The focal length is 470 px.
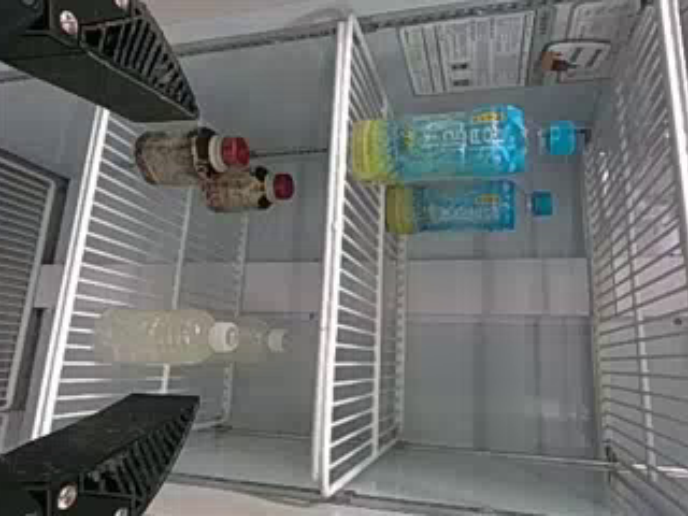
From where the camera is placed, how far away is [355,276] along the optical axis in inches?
19.46

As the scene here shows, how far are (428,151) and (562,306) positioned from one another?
0.363m

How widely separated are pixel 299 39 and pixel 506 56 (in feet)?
0.782

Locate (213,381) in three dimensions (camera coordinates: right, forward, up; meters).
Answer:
(-0.206, 0.756, -0.197)

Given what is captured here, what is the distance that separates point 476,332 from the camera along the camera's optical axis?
0.687 m

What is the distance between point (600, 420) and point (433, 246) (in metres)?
0.338

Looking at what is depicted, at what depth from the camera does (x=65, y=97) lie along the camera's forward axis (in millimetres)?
676

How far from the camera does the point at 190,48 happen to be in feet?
1.819

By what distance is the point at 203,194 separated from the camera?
0.700 m

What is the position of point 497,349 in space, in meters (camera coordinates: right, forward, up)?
(0.227, 0.676, -0.134)

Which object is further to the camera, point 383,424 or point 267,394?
point 267,394

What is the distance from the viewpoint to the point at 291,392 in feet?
2.465

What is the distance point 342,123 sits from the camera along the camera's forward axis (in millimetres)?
435

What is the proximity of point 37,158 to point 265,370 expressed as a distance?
0.602 metres

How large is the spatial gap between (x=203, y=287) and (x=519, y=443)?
548 millimetres

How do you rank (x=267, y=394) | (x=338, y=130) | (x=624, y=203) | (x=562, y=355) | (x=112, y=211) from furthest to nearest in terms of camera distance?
(x=267, y=394) > (x=562, y=355) > (x=112, y=211) > (x=624, y=203) > (x=338, y=130)

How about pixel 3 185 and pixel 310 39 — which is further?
pixel 3 185

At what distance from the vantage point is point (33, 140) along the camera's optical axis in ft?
2.723

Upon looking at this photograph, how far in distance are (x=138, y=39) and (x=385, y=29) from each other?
0.417 m

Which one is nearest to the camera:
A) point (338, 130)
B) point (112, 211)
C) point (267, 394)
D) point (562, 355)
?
point (338, 130)

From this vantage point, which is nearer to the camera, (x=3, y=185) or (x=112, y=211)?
(x=112, y=211)

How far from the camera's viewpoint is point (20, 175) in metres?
0.918

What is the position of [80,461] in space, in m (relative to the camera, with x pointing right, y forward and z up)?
(-0.065, 0.118, -0.050)
